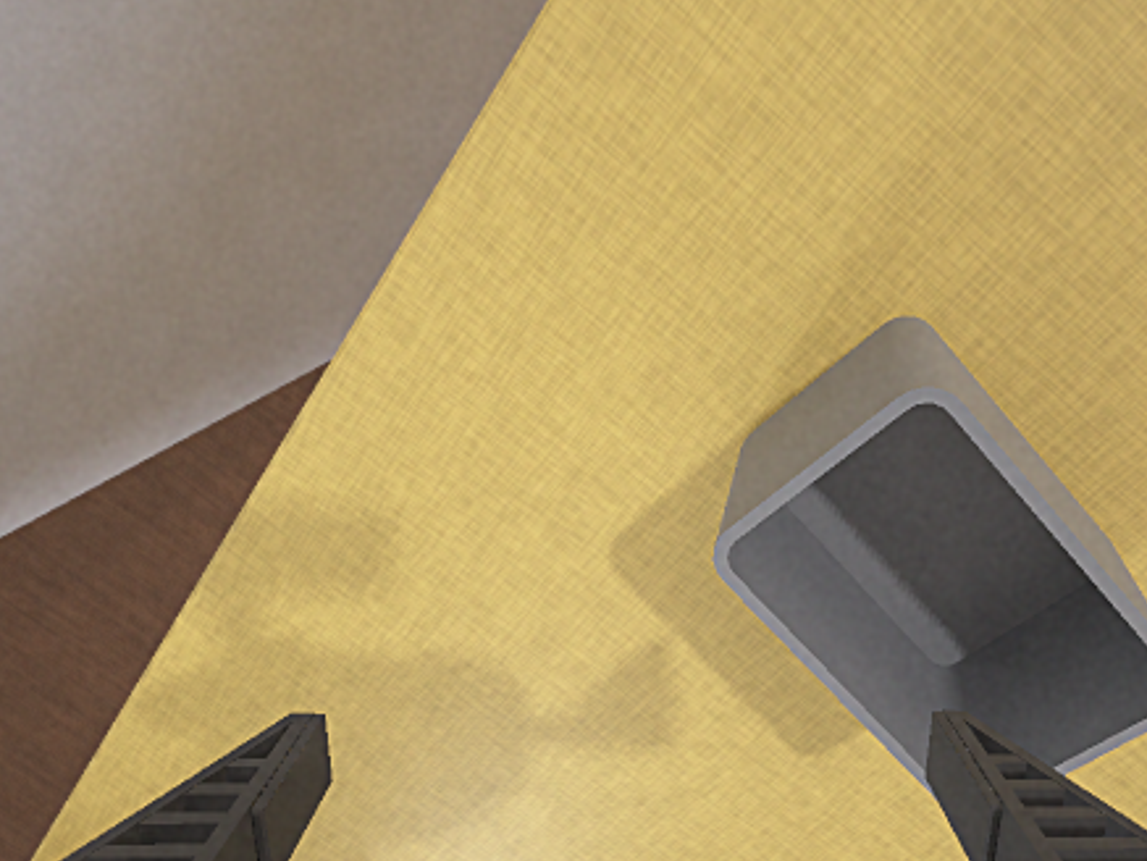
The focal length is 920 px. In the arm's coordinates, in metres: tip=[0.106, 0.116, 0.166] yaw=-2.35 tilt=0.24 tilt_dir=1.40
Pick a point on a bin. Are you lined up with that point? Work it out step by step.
Bin: pixel (940, 563)
Where the gripper would land: (718, 468)
Gap right in the image ≈ 0.067 m
Gap up in the image ≈ -0.024 m
Image right, in the arm's axes = (cos(yaw), sin(yaw)) = (cos(-2.35), sin(-2.35)) = (-0.703, -0.711)
Image up, in the arm's axes = (-sin(yaw), cos(yaw)) = (0.711, -0.703)
Move = gap right × image right + gap up × image up = 0.067 × (-0.703, -0.711) + (-0.024) × (0.711, -0.703) = (-0.064, -0.031) m
New position = tip + move = (0.106, 0.116) + (-0.064, -0.031) = (0.042, 0.085) m
Distance to move = √((-0.064)² + (-0.031)²) = 0.071 m
Lined up (within 0.02 m)? 0.071 ≥ 0.02, so no
